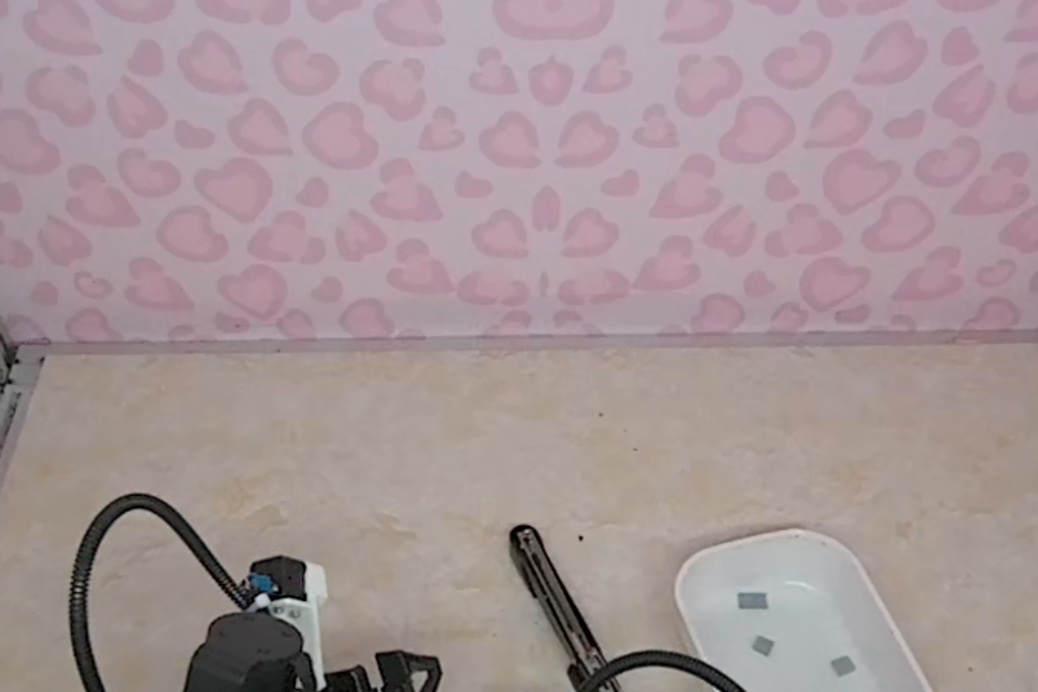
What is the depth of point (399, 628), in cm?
102.7
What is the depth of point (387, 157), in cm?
109.5
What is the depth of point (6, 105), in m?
1.04
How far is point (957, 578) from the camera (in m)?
1.04
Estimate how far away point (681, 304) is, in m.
1.24
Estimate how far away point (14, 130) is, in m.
1.07
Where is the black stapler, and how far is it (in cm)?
(527, 547), 103.9 cm
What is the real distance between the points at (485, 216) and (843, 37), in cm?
36.6
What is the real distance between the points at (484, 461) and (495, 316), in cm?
18.6
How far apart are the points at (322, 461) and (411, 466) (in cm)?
8.8
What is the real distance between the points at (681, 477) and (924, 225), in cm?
35.8
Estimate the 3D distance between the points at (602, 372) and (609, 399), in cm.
3.6
